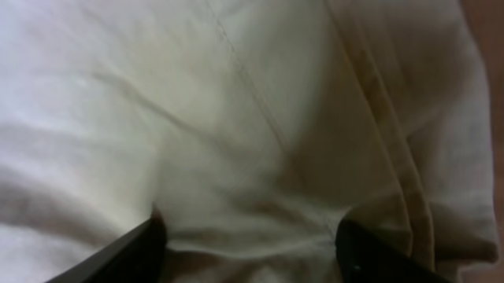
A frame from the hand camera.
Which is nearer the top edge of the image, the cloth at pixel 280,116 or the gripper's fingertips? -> the cloth at pixel 280,116
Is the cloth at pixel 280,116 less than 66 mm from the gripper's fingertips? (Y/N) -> Y
